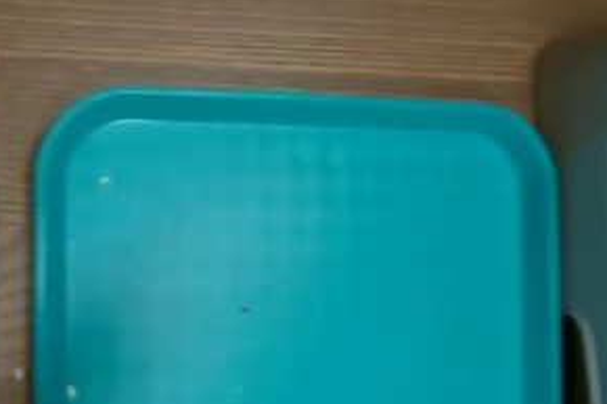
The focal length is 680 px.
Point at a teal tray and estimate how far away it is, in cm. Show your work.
Location: (300, 325)
Edge pixels: (36, 371), (559, 371)
Size in pixels = 559 − 36 = 523 px
Actual size ≈ 30.4 cm
Depth = focal length × actual size / size in pixels = 680 × 30.4 / 523 = 39.5 cm
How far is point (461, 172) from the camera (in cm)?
41.0
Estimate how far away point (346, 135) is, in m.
0.394
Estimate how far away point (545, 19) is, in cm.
43.3
